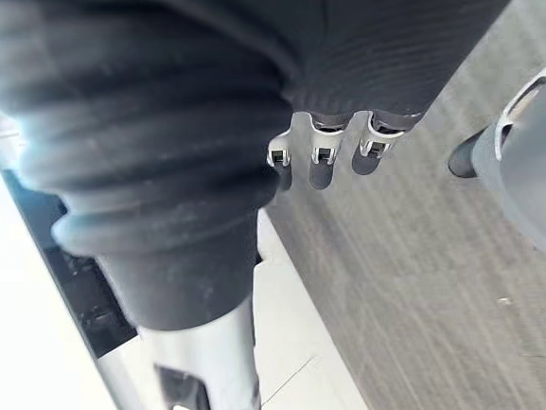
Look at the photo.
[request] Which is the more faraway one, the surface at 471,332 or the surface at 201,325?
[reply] surface at 471,332
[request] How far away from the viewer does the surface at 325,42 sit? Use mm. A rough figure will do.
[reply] 68
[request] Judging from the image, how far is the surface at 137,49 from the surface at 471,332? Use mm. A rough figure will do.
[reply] 869
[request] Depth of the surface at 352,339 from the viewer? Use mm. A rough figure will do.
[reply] 948
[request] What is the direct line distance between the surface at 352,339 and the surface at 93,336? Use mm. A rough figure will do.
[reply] 787
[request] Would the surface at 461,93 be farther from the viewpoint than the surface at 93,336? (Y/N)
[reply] N
